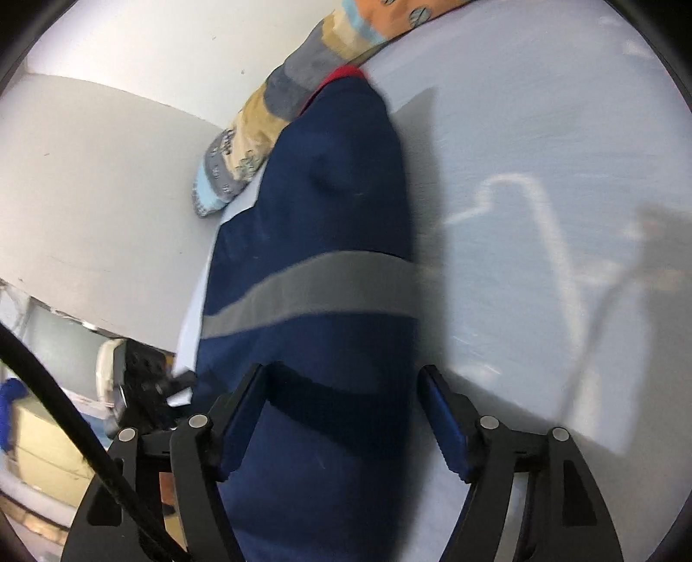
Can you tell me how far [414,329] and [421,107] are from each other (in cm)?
17.4

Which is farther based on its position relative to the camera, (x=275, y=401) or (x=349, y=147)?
(x=349, y=147)

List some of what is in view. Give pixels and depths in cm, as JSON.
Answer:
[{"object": "patterned pillow", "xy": [276, 126], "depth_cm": 53.1}]

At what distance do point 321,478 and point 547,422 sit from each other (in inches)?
3.30

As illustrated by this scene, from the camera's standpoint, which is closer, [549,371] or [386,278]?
[549,371]

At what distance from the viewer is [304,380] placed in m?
0.104

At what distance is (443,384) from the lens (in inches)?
3.39

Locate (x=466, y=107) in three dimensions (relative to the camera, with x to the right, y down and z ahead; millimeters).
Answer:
(80, -121, 123)

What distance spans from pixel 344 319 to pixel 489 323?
5.5cm

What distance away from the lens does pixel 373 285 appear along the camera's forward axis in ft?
0.347

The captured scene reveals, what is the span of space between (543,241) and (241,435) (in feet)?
0.419

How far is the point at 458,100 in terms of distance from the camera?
5.14 inches

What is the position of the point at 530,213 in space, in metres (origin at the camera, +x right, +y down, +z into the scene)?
(0.074, -0.033, 0.081)

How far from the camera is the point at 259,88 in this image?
0.485m

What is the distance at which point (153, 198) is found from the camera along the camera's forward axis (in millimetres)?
834

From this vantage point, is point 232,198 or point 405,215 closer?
point 405,215

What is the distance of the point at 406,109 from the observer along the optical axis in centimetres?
17.8

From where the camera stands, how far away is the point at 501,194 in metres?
0.094
